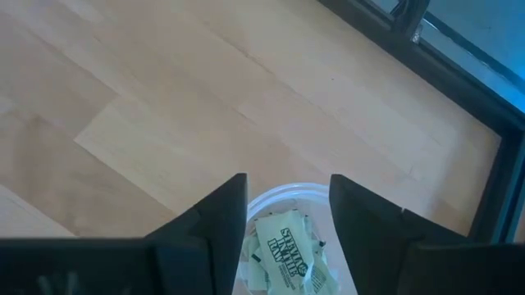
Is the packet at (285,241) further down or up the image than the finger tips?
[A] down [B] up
[A]
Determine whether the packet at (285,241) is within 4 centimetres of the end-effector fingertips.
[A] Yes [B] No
[B]
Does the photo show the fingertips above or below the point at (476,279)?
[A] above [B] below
[A]
